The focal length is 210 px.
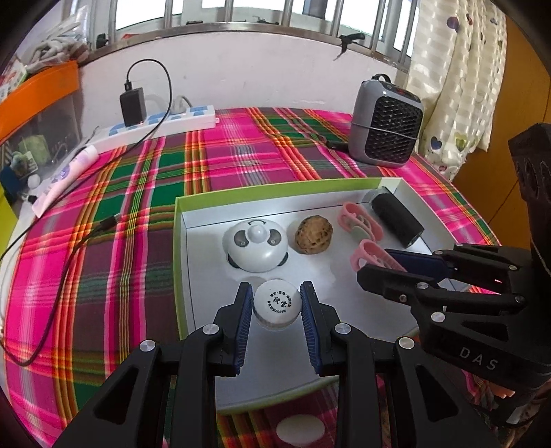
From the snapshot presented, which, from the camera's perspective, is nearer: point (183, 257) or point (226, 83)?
point (183, 257)

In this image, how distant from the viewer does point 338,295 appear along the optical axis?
14.8cm

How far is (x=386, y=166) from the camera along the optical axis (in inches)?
11.56

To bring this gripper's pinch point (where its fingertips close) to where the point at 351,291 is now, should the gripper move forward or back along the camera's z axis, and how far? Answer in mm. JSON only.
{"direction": "forward", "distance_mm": 21}

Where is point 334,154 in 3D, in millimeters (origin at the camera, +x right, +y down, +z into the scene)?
(89, -122, 298)

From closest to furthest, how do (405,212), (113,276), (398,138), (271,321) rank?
1. (271,321)
2. (113,276)
3. (405,212)
4. (398,138)

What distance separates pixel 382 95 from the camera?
206 millimetres

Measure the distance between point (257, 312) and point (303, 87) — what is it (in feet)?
1.836

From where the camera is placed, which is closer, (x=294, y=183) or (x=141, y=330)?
(x=141, y=330)

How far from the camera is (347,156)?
0.295m

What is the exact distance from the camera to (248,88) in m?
0.425

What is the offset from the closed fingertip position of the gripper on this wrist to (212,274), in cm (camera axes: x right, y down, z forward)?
(-4.5, -0.5, 1.8)

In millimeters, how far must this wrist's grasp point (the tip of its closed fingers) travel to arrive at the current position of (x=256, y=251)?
31

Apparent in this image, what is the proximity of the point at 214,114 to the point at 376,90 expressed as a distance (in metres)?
0.258

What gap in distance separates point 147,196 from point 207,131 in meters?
0.178

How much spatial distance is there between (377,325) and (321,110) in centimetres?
51.7

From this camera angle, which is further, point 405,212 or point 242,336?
point 405,212

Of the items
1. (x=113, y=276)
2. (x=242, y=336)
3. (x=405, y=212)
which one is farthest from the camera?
(x=405, y=212)

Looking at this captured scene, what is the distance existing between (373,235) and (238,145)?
21.8cm

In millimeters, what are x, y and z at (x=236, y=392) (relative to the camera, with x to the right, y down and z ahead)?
(-23, 93, 98)

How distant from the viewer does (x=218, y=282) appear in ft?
0.476

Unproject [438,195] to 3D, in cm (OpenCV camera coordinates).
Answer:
(27.8, -6.6, 27.8)

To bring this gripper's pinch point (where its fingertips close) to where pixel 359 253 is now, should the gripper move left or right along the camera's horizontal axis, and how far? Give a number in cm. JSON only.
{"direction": "right", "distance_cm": 5.8}

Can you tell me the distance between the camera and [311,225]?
0.154m

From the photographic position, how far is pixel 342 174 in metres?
0.262

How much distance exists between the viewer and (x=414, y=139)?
249 mm

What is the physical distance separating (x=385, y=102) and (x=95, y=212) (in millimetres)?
381
